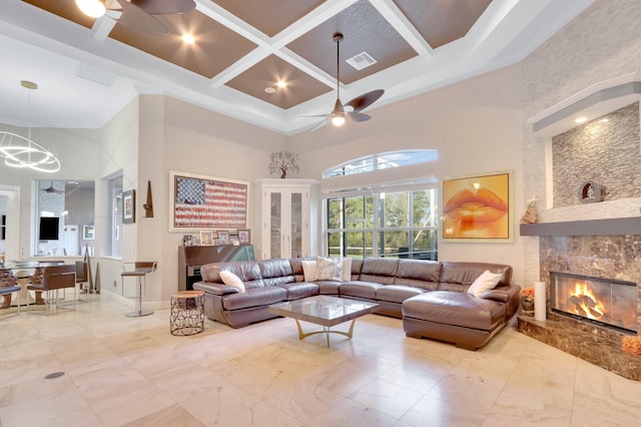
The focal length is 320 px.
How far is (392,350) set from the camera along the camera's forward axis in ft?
11.8

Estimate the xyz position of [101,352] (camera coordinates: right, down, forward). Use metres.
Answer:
(-2.42, 1.54, 3.58)

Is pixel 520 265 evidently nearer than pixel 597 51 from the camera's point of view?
No

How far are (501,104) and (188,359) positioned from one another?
17.8 ft

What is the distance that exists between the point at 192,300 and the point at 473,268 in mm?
4425

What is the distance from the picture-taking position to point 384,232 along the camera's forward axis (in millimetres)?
6574

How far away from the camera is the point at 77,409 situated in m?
2.41

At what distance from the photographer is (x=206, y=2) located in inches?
155

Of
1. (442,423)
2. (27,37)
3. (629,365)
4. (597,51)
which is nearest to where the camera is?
(442,423)

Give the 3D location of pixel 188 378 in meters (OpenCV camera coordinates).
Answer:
(-1.19, 1.48, 2.91)

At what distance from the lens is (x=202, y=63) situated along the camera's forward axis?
5.44 m

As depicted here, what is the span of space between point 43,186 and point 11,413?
706cm

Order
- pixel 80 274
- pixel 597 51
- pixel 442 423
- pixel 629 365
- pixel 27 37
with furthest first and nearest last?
pixel 80 274
pixel 27 37
pixel 597 51
pixel 629 365
pixel 442 423

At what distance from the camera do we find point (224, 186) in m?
6.72

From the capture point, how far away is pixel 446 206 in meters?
5.52

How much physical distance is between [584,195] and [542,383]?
2.24 meters

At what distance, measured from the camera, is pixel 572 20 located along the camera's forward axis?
3.89 metres

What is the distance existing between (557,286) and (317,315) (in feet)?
10.3

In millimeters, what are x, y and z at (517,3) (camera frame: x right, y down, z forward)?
(2280, -2430, 3742)

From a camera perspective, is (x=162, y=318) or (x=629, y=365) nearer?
(x=629, y=365)

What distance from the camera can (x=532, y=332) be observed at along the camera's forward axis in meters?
3.99

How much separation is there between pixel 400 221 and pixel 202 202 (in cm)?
388

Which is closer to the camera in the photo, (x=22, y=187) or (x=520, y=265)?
(x=520, y=265)
